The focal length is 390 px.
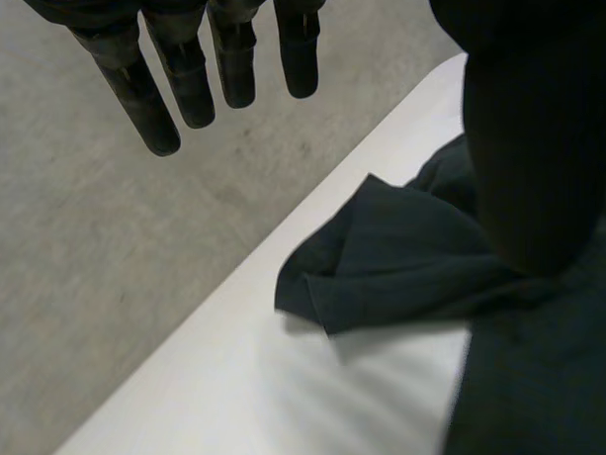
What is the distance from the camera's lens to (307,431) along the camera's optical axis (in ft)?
0.968

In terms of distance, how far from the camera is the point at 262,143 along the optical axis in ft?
2.379

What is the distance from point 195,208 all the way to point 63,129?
0.225 m

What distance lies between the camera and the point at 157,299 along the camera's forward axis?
63.7 centimetres

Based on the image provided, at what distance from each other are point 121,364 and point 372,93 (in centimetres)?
71.4

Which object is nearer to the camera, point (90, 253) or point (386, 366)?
point (386, 366)

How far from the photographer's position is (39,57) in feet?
1.827

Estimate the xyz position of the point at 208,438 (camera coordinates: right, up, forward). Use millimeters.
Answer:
(-93, -206, 378)

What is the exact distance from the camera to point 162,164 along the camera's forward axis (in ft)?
2.099

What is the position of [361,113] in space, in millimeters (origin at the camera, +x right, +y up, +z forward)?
(126, 246, 834)

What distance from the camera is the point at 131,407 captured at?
53.3 centimetres

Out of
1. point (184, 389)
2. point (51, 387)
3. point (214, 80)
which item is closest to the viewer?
point (184, 389)

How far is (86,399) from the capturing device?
1.929ft

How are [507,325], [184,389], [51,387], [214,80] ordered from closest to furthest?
[507,325] → [184,389] → [51,387] → [214,80]

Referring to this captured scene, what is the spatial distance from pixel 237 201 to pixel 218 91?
0.195 metres

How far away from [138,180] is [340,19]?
53.0 cm

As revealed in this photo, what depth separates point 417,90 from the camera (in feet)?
2.822

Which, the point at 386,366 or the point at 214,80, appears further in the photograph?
the point at 214,80

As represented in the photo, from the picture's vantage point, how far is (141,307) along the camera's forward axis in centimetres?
62.6

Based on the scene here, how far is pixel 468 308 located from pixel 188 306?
0.498 meters

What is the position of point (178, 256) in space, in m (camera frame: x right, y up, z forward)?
(-0.209, -0.049, 0.653)

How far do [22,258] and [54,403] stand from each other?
21.8cm

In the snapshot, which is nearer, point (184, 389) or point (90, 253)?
point (184, 389)
